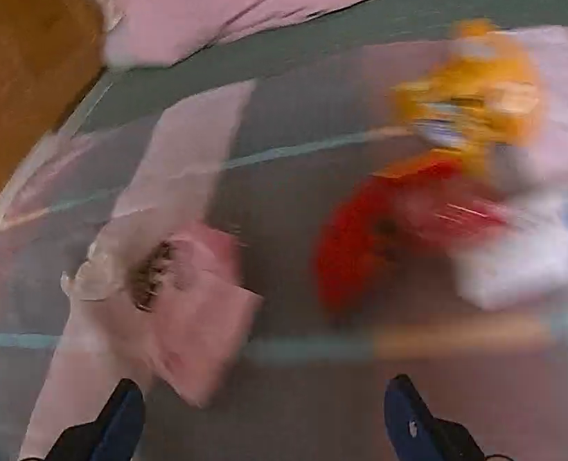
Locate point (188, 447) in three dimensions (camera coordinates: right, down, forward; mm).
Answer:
(-57, 129, 227)

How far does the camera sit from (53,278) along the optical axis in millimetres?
405

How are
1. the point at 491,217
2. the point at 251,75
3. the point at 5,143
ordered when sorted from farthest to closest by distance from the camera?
1. the point at 5,143
2. the point at 251,75
3. the point at 491,217

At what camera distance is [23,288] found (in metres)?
0.42

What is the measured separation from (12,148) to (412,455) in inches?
30.83

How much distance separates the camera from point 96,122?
27.08 inches

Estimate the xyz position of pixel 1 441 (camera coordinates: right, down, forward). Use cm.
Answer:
(-24.5, 17.7, 27.5)

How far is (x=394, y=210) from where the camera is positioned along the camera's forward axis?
0.819 ft

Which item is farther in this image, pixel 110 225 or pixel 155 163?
pixel 155 163

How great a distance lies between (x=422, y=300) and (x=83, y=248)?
346 millimetres

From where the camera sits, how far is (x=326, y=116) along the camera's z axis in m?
0.42

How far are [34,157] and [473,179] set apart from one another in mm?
722

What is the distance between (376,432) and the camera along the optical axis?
199 mm

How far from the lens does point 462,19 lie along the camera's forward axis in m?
0.50

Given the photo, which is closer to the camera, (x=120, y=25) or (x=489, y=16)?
(x=489, y=16)

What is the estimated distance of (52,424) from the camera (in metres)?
0.27

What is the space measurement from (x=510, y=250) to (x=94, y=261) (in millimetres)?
320

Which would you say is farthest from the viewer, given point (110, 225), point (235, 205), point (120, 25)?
point (120, 25)

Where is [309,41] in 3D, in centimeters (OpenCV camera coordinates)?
(4.0, -28.1, 58.7)

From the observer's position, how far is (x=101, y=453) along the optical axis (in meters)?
0.08

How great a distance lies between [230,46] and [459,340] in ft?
2.10

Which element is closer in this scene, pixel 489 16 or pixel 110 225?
pixel 110 225

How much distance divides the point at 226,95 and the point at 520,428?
0.50 meters
